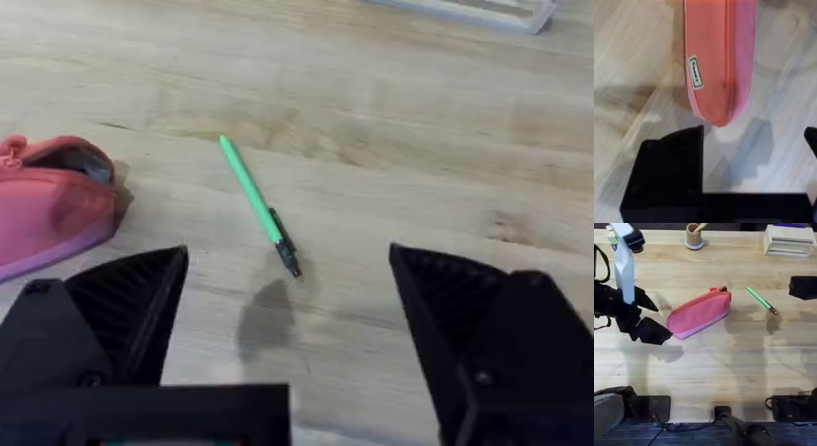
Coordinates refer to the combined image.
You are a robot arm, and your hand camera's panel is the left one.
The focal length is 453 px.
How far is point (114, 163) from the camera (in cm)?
42.2
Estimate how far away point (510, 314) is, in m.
0.12
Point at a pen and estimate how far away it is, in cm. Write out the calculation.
Location: (256, 202)
Opposite edges: (223, 135), (299, 276)
Apparent span = sqrt((299 - 223)^2 + (276 - 135)^2) = 160 px
Physical span ≈ 14.5 cm
Distance from the camera = focal length * physical span / apparent span = 453 * 14.5 / 160 = 41.1 cm
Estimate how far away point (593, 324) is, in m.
0.37
